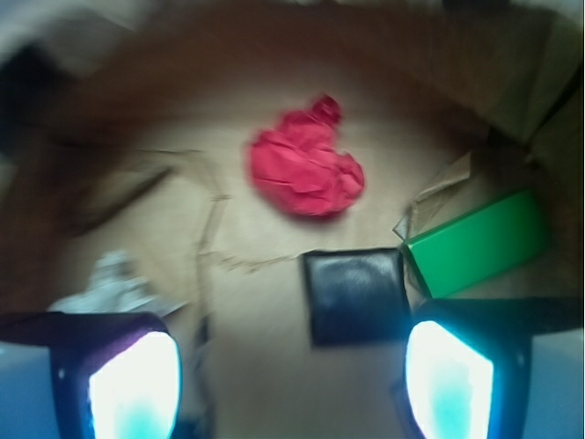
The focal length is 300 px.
What's the range from the camera to the green block at (480, 243), in m? 0.130 metres.
what is distance of the spot at (345, 348) to the camera
[m] 0.145 metres.
What's the camera's distance to the spot at (111, 229), in m? 0.161 metres.
What depth would a depth sensor at the camera report for the spot at (426, 186), in m? 0.149 metres.
Who is nearer to the camera, the spot at (408, 152) or the spot at (547, 128)? The spot at (547, 128).
Using depth, how far is the green block at (480, 243) from the spot at (547, 128), in m? 0.054 metres.
please estimate depth for the spot at (346, 259)
[m] 0.137 metres.
Can you measure the spot at (281, 376) to the spot at (426, 186), in m? 0.118 metres.
